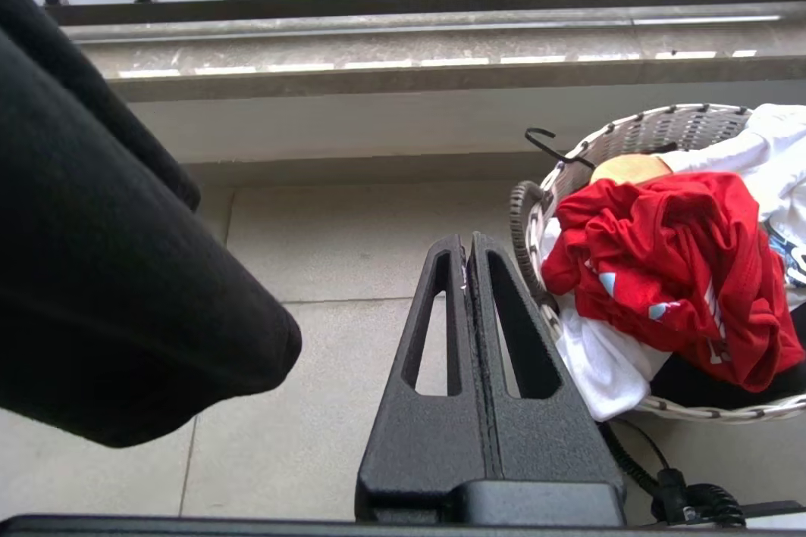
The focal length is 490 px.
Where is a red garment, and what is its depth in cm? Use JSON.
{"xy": [661, 244], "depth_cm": 37.5}
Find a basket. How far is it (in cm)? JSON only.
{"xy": [691, 125], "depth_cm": 57.8}
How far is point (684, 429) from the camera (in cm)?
72.9
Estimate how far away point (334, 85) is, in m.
0.706
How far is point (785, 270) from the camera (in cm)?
47.1
